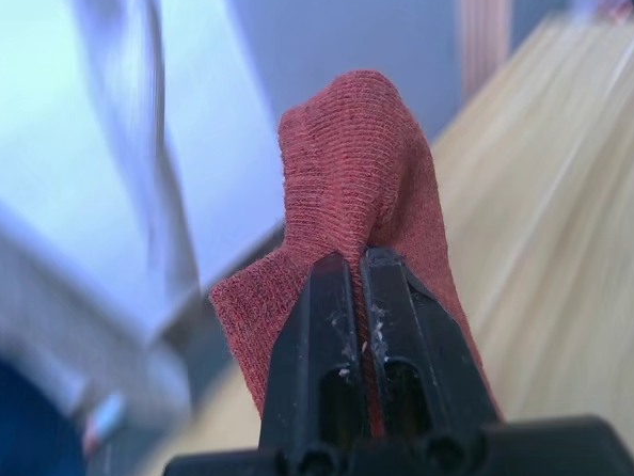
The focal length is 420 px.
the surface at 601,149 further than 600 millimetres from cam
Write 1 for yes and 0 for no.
0
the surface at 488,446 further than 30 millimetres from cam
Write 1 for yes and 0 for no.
1
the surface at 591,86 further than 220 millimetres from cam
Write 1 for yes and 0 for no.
1
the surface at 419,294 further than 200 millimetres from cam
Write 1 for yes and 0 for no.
0
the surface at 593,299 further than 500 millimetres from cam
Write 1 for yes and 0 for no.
0
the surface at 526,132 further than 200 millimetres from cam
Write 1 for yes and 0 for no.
1
